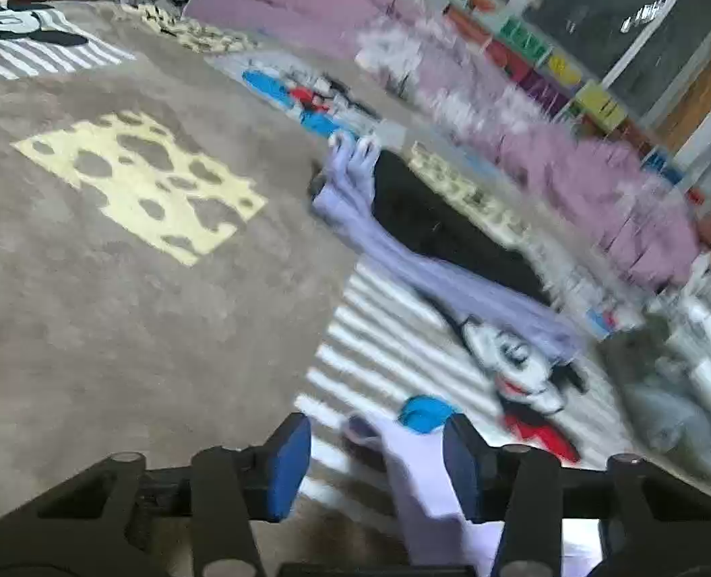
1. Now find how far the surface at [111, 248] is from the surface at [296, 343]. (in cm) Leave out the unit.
10.4
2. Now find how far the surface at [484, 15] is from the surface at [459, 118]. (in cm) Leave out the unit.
51.2
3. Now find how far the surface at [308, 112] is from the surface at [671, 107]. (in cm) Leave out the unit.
155.2
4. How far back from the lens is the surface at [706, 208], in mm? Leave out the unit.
1515
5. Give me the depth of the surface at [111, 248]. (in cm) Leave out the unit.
22.2
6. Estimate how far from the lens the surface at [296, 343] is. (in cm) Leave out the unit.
25.1
